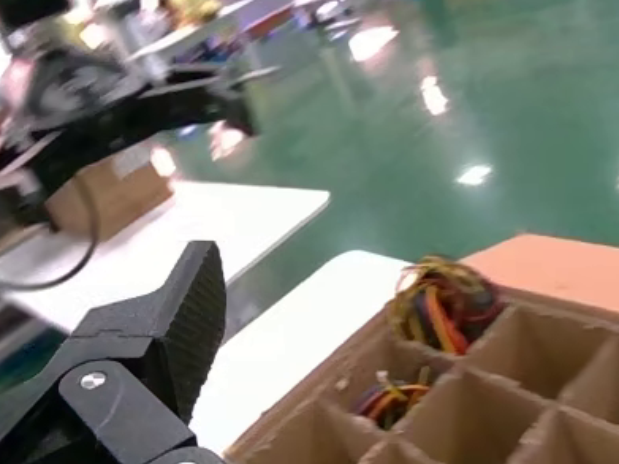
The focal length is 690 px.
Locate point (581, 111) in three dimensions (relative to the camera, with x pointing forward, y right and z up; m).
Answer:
(2.961, 1.220, 0.540)

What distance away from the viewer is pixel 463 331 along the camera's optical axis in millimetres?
596

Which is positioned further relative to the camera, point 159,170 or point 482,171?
point 482,171

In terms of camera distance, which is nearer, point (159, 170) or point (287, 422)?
point (287, 422)

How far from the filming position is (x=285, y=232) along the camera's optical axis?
156.8cm

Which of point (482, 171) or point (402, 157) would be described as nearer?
point (482, 171)

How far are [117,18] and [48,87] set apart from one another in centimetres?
742.2

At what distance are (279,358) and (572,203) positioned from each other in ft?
5.239

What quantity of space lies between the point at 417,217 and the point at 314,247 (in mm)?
474

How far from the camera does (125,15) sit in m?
7.324

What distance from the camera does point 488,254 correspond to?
0.668 m

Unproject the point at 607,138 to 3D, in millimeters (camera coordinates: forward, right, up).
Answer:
(2652, 1199, 378)

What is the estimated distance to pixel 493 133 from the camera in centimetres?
315.4

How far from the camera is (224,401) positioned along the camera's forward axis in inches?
43.72

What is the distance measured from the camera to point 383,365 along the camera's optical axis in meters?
0.615

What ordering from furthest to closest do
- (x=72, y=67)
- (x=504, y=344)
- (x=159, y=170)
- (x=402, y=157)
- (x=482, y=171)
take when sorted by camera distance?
(x=402, y=157) > (x=482, y=171) > (x=159, y=170) > (x=504, y=344) > (x=72, y=67)

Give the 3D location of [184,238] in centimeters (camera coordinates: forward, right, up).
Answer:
(180.1, -30.8, -1.5)

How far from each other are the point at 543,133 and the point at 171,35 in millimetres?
5009

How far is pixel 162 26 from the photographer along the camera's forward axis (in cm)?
738.2

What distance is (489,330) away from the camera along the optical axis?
1.824ft

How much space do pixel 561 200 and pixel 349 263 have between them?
137.2 cm

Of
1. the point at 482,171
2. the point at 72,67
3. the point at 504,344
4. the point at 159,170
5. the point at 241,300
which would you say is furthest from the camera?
the point at 482,171

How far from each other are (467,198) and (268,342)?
5.576 feet
